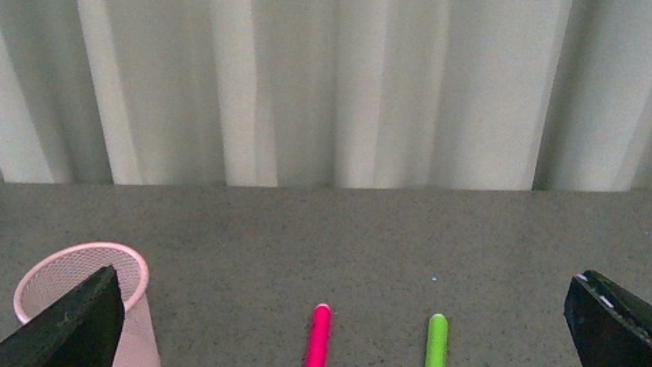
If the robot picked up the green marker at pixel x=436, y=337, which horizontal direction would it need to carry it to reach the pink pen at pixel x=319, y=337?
left
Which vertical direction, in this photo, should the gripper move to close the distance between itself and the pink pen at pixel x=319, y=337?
down
